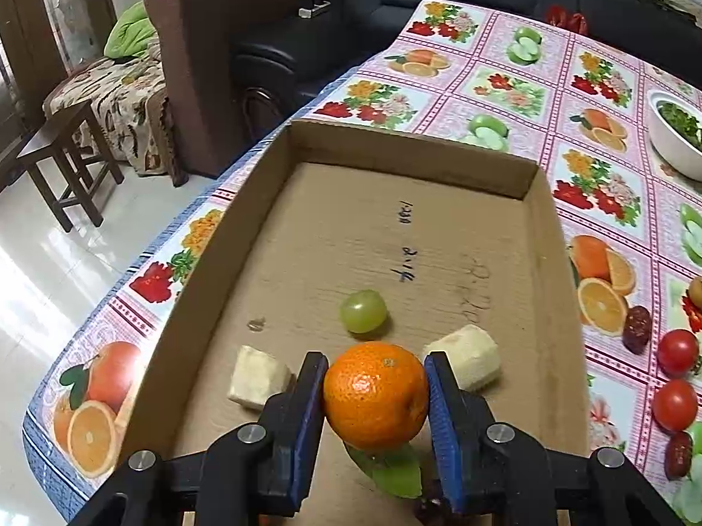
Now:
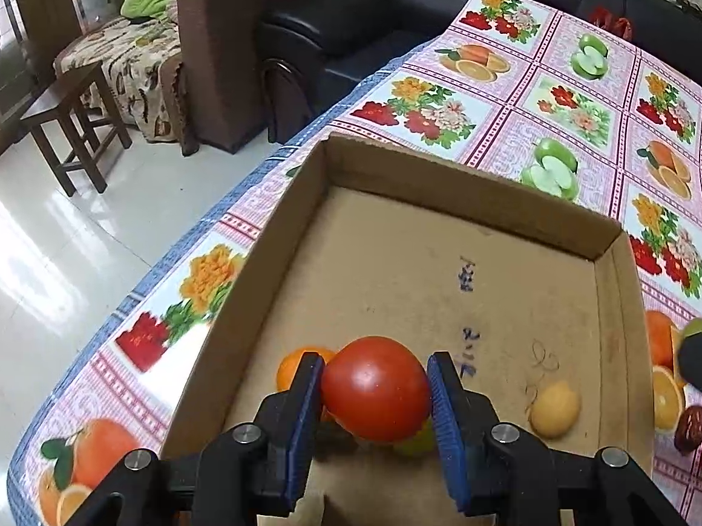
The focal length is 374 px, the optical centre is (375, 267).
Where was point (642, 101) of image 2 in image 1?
[576, 77]
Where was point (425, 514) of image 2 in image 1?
hidden
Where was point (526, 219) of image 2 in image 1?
[453, 168]
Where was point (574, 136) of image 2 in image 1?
[506, 111]
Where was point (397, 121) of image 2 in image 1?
[351, 114]
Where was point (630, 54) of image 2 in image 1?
[563, 38]
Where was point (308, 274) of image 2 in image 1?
[280, 221]
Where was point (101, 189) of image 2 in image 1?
[98, 223]
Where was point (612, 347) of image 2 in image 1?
[539, 258]
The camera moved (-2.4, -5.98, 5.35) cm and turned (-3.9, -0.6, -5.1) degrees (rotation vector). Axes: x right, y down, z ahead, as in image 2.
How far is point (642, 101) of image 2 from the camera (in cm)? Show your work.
In image 1: (576, 77)
Lens distortion: too large to triangulate
Depth ≈ 34.2 cm
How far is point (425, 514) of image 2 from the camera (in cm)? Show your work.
In image 1: hidden, so can't triangulate
Depth ≈ 13.9 cm
